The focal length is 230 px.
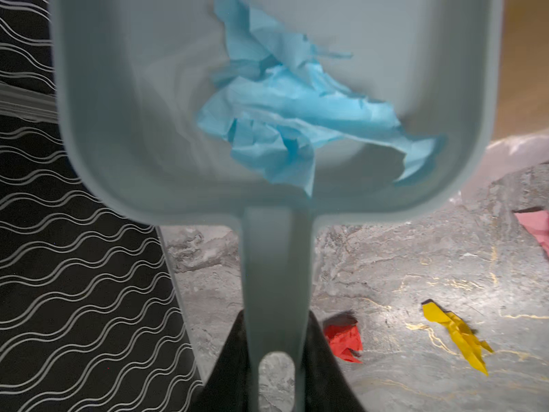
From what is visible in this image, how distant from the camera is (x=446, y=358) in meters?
0.33

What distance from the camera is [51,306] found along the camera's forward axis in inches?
15.14

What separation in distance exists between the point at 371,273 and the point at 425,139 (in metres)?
0.32

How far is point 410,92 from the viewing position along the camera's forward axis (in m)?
0.07

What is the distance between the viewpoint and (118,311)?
464 millimetres

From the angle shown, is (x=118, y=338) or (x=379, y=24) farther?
(x=118, y=338)

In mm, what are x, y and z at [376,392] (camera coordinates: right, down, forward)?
(159, 270, 369)

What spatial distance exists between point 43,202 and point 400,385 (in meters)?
0.65

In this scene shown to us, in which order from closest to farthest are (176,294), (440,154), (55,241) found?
(440,154) < (55,241) < (176,294)

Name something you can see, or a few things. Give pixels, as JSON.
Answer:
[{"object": "pale blue plastic dustpan", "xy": [116, 106]}]

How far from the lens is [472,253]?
0.984 ft

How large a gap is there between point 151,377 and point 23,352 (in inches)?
8.33

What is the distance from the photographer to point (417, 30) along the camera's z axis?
0.07 metres

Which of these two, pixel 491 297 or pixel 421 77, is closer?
pixel 421 77

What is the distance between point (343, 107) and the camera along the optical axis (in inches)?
2.89

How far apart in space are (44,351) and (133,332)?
5.26 inches

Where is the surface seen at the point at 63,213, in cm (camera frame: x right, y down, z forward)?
(-39.1, 1.1, 43.7)

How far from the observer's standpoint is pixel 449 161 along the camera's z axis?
6.3 centimetres
